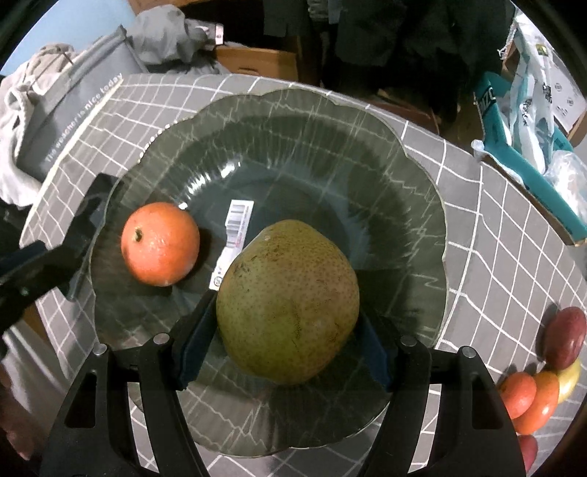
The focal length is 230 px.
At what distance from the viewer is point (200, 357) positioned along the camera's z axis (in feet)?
0.253

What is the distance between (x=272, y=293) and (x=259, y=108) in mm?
155

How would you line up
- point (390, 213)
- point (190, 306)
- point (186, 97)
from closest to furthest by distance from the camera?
point (390, 213) → point (190, 306) → point (186, 97)

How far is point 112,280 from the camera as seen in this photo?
14.7cm

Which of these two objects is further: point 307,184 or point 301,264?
point 307,184

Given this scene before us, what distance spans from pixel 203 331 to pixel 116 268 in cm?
12.6

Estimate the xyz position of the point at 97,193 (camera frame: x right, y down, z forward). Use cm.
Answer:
(-23.2, -5.4, 20.7)

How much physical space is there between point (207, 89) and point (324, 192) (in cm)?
19.2

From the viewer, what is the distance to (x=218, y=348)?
0.484 feet

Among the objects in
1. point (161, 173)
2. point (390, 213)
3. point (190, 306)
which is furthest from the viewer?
point (161, 173)

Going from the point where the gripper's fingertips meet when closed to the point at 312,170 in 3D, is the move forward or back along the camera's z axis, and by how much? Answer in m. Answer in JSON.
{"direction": "forward", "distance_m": 0.039}

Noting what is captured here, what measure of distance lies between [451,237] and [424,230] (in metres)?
0.050

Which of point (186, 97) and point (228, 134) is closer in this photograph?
point (228, 134)

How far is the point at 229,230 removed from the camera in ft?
0.565

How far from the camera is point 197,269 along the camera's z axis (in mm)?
167

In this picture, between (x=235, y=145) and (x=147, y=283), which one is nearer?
(x=147, y=283)

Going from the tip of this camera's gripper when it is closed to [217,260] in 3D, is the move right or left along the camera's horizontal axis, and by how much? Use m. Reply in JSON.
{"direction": "left", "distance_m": 0.051}

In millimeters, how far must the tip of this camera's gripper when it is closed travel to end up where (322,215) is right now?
68

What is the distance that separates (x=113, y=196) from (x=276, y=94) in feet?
0.518

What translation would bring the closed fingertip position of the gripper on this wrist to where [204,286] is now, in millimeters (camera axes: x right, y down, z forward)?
(-62, 0, 33)

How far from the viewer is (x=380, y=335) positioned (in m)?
0.075

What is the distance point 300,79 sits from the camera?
54.4cm

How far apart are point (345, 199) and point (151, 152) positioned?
0.166 metres

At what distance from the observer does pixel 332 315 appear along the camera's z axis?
7.9 cm

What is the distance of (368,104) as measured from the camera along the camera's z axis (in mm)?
176

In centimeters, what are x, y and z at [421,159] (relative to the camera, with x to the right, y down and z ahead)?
(11.2, -6.4, 15.2)

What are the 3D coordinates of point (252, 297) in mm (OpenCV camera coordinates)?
(-11, 22, 80)
